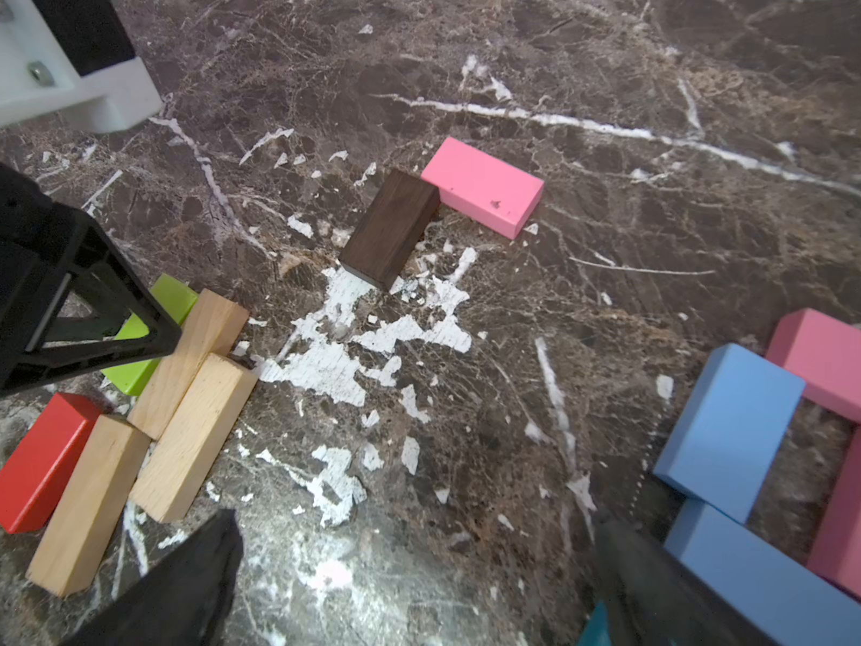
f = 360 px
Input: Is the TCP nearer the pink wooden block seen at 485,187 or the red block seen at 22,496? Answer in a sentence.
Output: When the pink wooden block seen at 485,187 and the red block seen at 22,496 are compared by distance to the fingertips, the closer is the pink wooden block.
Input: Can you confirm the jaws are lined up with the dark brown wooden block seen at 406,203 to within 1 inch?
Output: nope
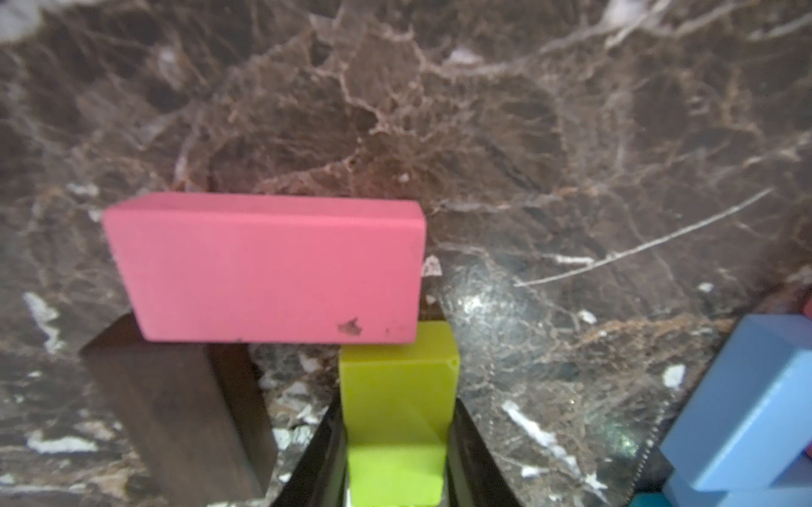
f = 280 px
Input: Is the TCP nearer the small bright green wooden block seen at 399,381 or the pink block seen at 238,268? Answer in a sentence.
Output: When the small bright green wooden block seen at 399,381 and the pink block seen at 238,268 are compared by distance to the fingertips, the closer is the small bright green wooden block.
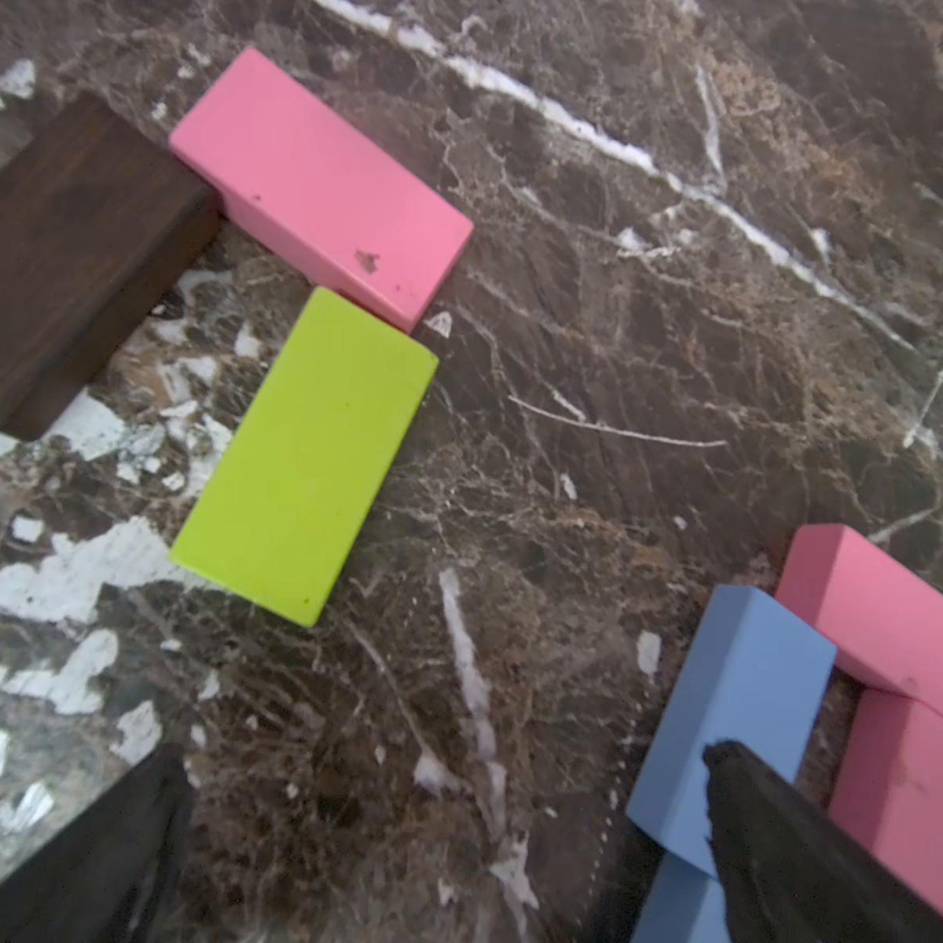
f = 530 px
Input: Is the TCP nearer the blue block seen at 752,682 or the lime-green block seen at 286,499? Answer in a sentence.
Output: When the blue block seen at 752,682 and the lime-green block seen at 286,499 are compared by distance to the fingertips, the closer is the lime-green block.
